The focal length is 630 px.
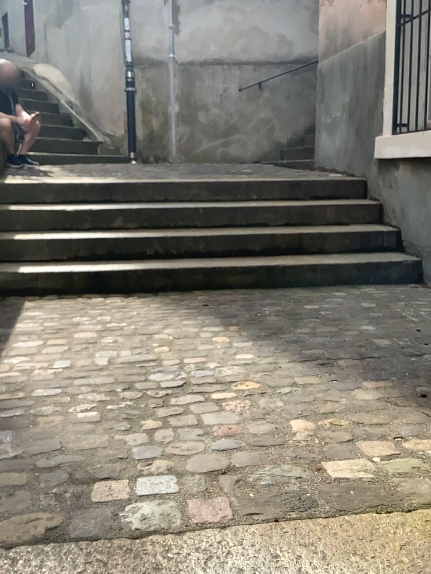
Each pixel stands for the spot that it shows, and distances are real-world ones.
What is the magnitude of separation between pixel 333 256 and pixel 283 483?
106 inches

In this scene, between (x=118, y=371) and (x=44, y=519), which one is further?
(x=118, y=371)

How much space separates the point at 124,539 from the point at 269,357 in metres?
1.28

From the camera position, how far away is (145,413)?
195 centimetres

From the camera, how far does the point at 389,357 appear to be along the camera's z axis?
8.13ft

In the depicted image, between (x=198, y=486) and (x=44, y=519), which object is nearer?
(x=44, y=519)

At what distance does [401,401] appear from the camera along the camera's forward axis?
6.65ft

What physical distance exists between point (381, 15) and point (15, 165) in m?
2.93

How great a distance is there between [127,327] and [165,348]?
39 centimetres

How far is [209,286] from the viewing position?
12.3ft

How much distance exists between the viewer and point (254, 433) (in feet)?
5.92

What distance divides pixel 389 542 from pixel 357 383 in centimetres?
93

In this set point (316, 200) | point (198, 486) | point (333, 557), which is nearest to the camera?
point (333, 557)

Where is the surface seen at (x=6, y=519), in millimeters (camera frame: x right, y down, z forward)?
(-445, 493, 1378)

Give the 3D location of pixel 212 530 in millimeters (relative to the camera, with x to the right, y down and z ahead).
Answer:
(-5, 504, 1342)

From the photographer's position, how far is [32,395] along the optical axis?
210 centimetres

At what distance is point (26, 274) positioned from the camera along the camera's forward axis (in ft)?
11.9

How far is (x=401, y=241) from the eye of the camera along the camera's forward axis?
13.9 feet

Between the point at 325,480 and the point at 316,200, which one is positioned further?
the point at 316,200

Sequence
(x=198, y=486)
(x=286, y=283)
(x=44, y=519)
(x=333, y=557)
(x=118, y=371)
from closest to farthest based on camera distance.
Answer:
(x=333, y=557) < (x=44, y=519) < (x=198, y=486) < (x=118, y=371) < (x=286, y=283)

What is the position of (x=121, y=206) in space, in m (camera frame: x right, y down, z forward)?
(-0.66, -0.57, 4.44)

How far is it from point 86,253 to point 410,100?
2.36 m

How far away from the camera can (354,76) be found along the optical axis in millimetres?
4709
